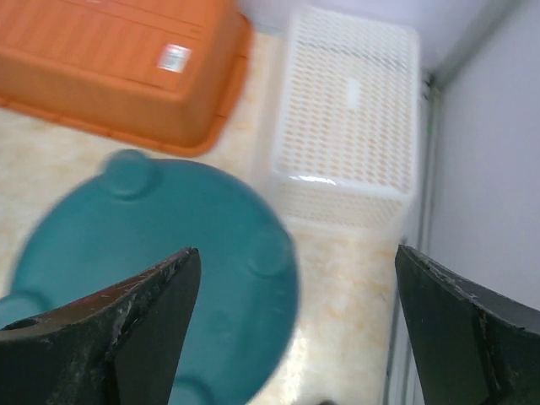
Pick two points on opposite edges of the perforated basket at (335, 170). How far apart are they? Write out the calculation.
True span ≈ 19.7 cm
Edge pixels: (277, 109), (417, 140)
Apparent span = √((417 - 277)² + (140 - 109)²) = 143 px
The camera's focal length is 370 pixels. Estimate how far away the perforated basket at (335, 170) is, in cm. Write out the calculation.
Depth = focal length · true span / apparent span = 370 · 19.7 / 143 = 51.0 cm
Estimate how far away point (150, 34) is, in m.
0.478
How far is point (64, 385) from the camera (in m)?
0.064
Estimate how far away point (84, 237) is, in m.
0.235
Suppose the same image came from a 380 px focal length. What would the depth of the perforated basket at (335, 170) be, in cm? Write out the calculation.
Depth = focal length · true span / apparent span = 380 · 19.7 / 143 = 52.3 cm
